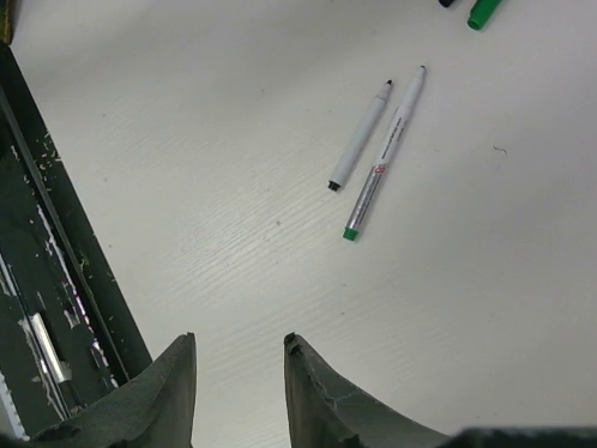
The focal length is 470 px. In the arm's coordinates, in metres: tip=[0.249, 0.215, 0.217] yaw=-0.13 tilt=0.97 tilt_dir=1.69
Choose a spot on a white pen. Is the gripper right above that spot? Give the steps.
White pen: pixel (404, 112)
Where the gripper would land: (337, 319)
Offset right in the image ~ 0.049 m
Offset up in the image ~ 0.147 m
Image right, in the arm's axes = (cos(yaw), sin(yaw)) = (cos(-0.13), sin(-0.13)) = (0.992, -0.130)
Image up, in the arm's axes = (-sin(yaw), cos(yaw)) = (0.130, 0.992)
Move = offset right * image right + offset up * image up = 0.049 * (0.992, -0.130) + 0.147 * (0.130, 0.992) = (0.068, 0.139) m
New position = tip + move = (0.249, 0.215) + (0.068, 0.139) = (0.317, 0.354) m
Distance to move = sqrt(0.068**2 + 0.139**2) = 0.155 m
Lined up (within 0.02 m)? 0.155 >= 0.02, so no
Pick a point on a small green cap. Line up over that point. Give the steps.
Small green cap: pixel (481, 19)
Where the gripper would land: (337, 319)
Offset right in the image ~ 0.099 m
Offset up in the image ~ 0.200 m
Image right, in the arm's axes = (cos(yaw), sin(yaw)) = (cos(-0.13), sin(-0.13)) = (0.992, -0.130)
Image up, in the arm's axes = (-sin(yaw), cos(yaw)) = (0.130, 0.992)
Move = offset right * image right + offset up * image up = 0.099 * (0.992, -0.130) + 0.200 * (0.130, 0.992) = (0.124, 0.186) m
New position = tip + move = (0.249, 0.215) + (0.124, 0.186) = (0.373, 0.401) m
Distance to move = sqrt(0.124**2 + 0.186**2) = 0.224 m
Lined up before moving (within 0.02 m)? 0.224 >= 0.02, so no
